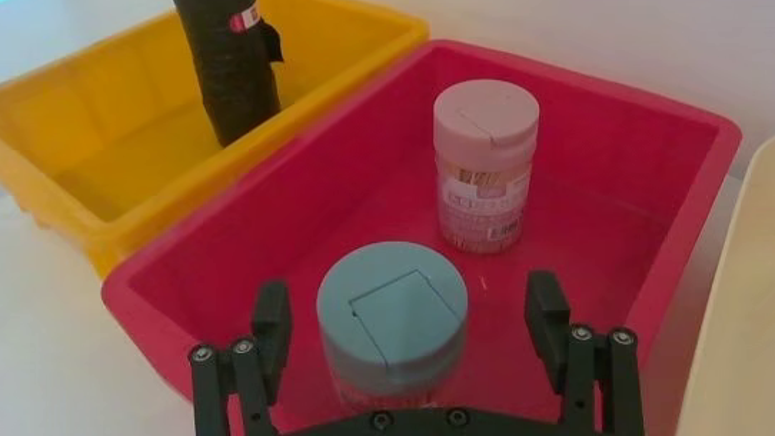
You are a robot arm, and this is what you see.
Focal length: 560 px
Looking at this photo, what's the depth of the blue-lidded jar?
~6.8in
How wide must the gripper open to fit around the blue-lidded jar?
~1.8in
